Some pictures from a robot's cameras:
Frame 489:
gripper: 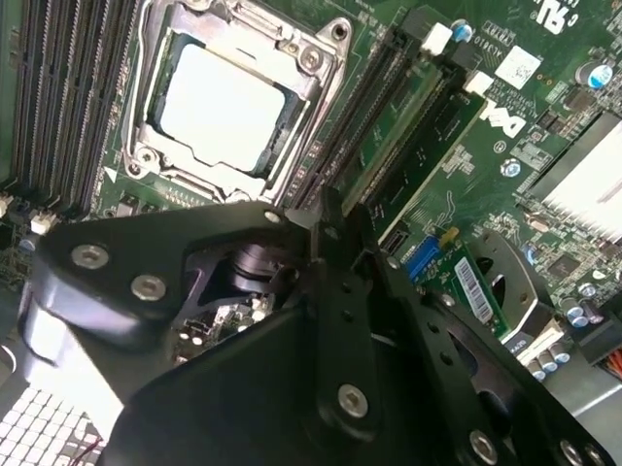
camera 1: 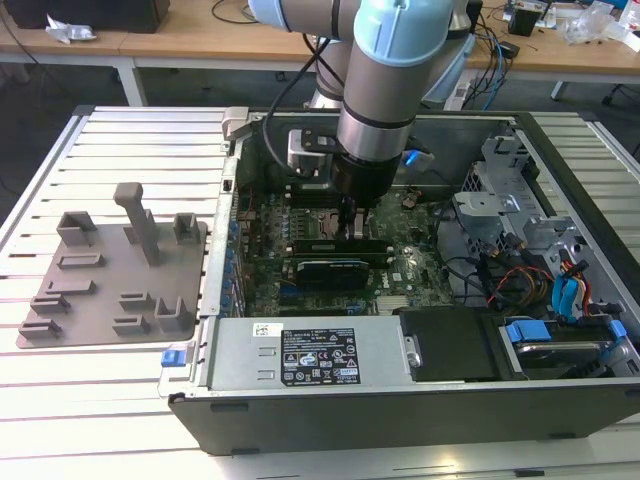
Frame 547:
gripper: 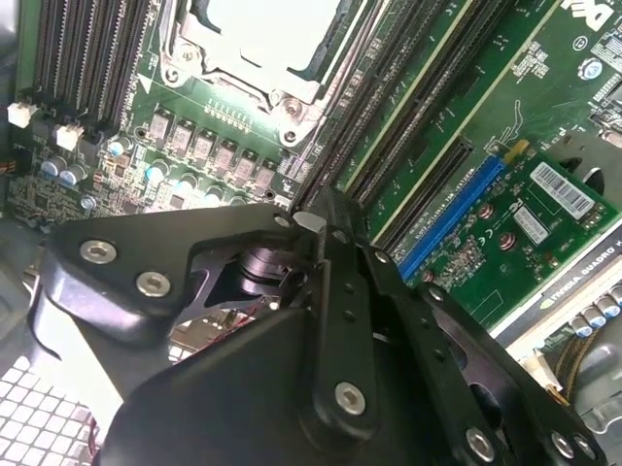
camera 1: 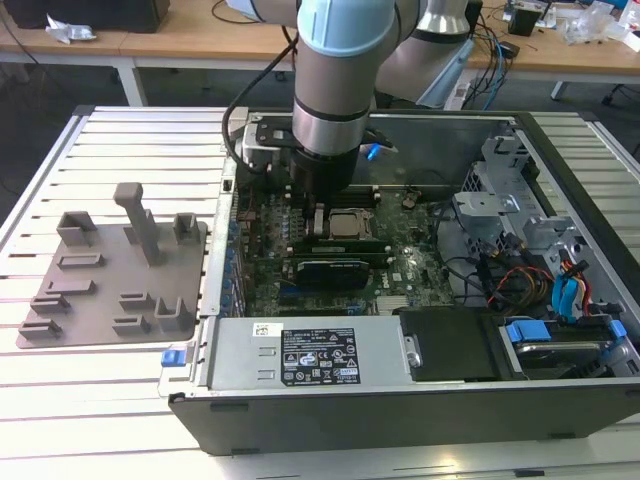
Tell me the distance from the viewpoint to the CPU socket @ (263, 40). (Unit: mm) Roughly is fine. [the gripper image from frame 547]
147mm

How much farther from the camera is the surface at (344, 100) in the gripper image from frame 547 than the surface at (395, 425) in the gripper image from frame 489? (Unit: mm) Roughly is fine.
93mm

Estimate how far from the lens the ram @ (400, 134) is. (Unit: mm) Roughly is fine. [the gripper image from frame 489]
154mm

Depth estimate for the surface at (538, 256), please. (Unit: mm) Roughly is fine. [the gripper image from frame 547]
127mm

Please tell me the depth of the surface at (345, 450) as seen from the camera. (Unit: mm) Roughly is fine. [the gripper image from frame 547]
60mm

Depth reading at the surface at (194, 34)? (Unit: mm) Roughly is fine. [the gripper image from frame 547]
148mm

